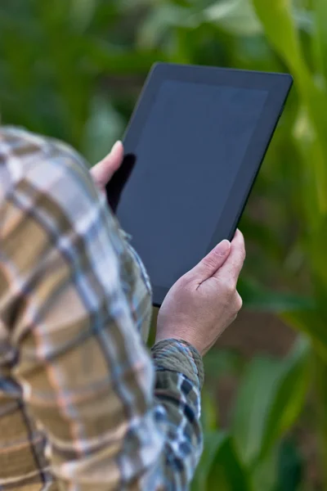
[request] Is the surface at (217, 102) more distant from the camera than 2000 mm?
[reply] no
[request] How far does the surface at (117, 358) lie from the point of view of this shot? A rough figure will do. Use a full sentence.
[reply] From the viewpoint of this photo, the surface at (117, 358) is 795 mm away.
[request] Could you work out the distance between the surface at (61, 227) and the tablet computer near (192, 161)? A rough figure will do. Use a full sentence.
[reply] The segment joining the surface at (61, 227) and the tablet computer near (192, 161) has a length of 338 mm.
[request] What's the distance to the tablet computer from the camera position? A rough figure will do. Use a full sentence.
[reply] Relative to the camera, the tablet computer sits at a depth of 1092 mm.
